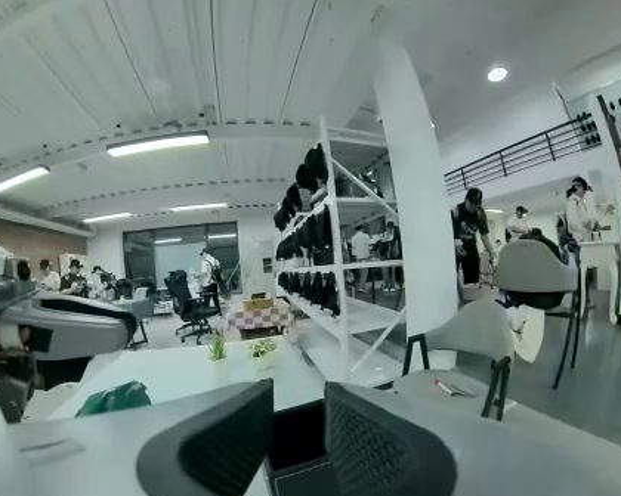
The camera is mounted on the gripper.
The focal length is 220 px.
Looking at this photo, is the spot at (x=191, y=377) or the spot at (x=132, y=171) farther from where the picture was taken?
the spot at (x=132, y=171)
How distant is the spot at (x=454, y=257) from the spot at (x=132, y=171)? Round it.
4.4 m
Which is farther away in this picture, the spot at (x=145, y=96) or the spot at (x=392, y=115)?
the spot at (x=145, y=96)
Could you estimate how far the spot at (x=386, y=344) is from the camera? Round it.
1.8 m
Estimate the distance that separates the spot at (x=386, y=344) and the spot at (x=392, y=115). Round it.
1.8 m
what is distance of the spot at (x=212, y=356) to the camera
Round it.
0.5 m
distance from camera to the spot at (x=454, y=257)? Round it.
1.2 m
